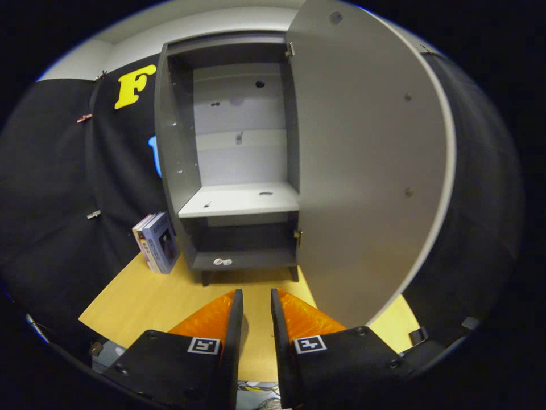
depth of the lone grey cabinet at <179, 154>: 478 mm.
relative depth point <247, 128> wrt the small wooden table at <145, 302>: 202 mm.
range to point <318, 249>: 383 mm.
est. distance the small wooden table at <145, 302> to point <122, 284>: 178 mm.
more remote of point <281, 139> and point <311, 132>: Point <281, 139>.
point <121, 172> z distance from camera: 735 mm.
camera depth of point <122, 284>: 502 mm.
depth at point <116, 135>: 670 mm.
